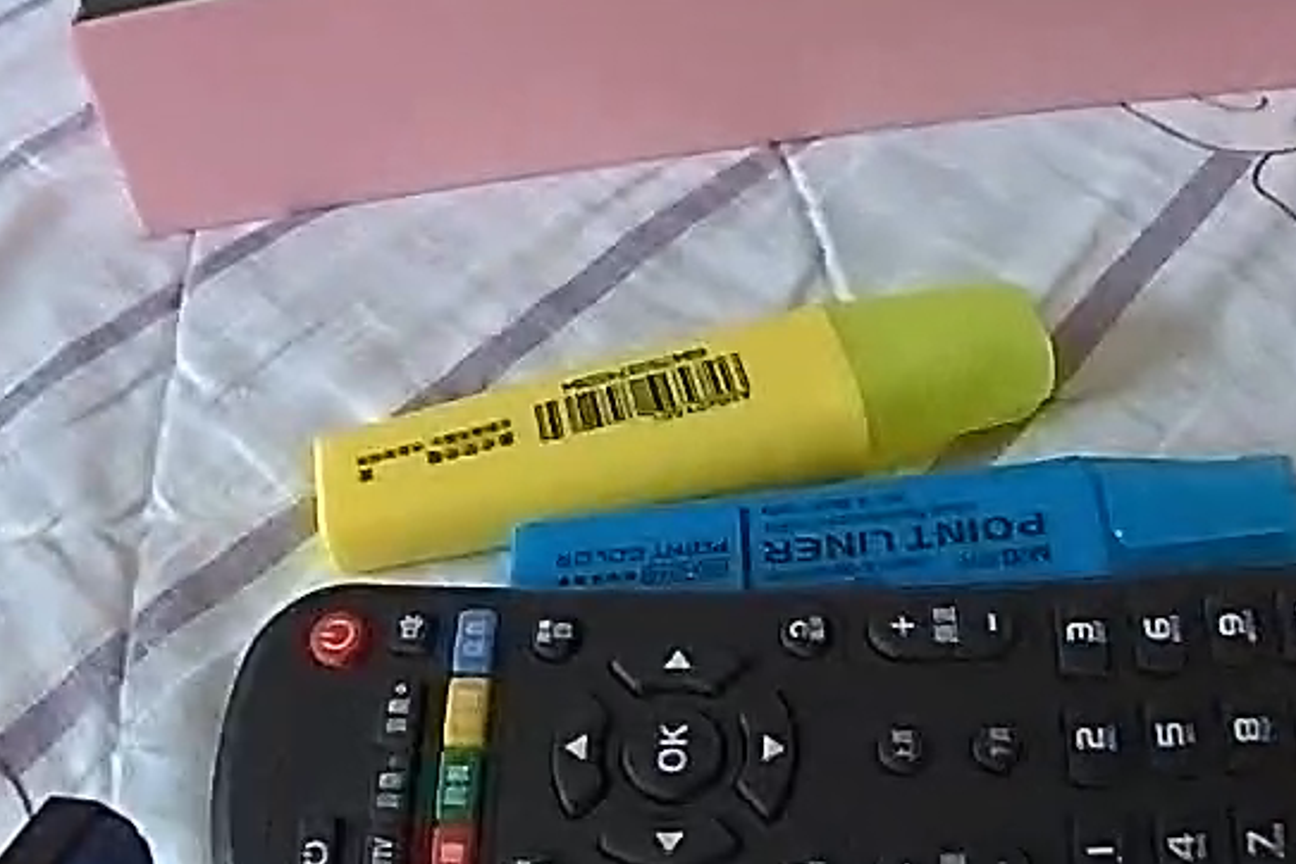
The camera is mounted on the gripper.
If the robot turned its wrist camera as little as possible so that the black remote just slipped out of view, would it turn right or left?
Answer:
left
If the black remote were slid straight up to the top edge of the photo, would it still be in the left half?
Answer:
no
